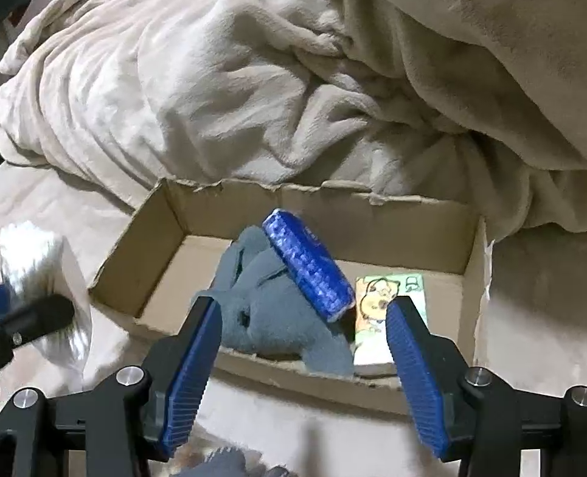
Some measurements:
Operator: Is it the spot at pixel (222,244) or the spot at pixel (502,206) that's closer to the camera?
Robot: The spot at pixel (502,206)
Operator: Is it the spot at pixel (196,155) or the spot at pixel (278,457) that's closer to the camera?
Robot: The spot at pixel (278,457)
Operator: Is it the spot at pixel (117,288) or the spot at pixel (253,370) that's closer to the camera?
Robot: The spot at pixel (253,370)
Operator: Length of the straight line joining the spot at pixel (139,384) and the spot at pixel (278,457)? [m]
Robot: 0.171 m
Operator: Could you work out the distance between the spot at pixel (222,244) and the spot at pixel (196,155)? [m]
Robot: 0.081 m
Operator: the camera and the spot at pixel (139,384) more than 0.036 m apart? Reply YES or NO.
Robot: YES
